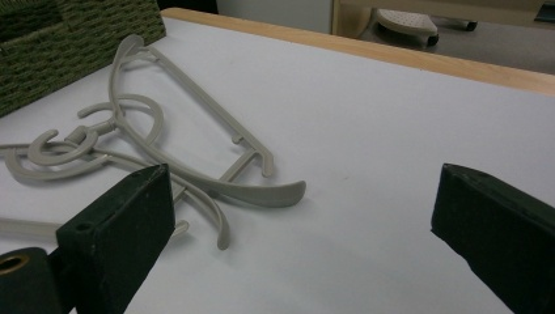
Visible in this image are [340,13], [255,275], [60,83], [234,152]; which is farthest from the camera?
[340,13]

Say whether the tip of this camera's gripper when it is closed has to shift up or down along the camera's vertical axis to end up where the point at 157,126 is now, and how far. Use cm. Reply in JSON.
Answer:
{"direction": "up", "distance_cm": 4.0}

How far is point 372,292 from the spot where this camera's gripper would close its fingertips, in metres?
0.125

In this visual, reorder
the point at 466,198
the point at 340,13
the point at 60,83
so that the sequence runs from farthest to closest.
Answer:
the point at 340,13
the point at 60,83
the point at 466,198

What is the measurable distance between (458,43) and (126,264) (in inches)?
78.76

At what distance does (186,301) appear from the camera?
191 mm

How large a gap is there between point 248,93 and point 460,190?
312mm

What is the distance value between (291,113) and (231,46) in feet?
0.680

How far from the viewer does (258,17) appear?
159.7 centimetres

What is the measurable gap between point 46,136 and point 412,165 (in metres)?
0.373

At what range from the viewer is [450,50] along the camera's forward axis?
156.8 centimetres

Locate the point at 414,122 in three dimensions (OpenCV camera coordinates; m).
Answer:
(0.147, -0.037, 0.303)

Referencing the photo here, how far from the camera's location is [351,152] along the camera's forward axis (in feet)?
0.918

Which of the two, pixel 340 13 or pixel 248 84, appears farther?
pixel 340 13

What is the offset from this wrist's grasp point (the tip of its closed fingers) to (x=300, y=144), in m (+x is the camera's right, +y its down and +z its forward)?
(0.015, -0.019, 0.180)

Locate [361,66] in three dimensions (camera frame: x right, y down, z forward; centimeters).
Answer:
(11.7, -12.5, 39.2)

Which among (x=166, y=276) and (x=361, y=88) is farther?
(x=361, y=88)

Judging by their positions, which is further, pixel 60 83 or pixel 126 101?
pixel 60 83

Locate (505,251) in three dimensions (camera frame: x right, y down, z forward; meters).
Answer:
(0.055, 0.023, 0.068)

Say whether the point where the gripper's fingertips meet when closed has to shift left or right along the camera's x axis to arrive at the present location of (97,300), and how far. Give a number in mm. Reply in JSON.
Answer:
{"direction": "left", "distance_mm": 47}

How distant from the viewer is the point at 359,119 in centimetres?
31.3

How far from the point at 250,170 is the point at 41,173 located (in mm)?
208

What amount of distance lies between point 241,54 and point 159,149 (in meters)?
0.218

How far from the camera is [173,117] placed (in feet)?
1.115

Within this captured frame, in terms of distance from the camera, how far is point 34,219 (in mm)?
249

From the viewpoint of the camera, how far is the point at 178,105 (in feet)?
1.170

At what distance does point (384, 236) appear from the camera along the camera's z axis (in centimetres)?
21.5
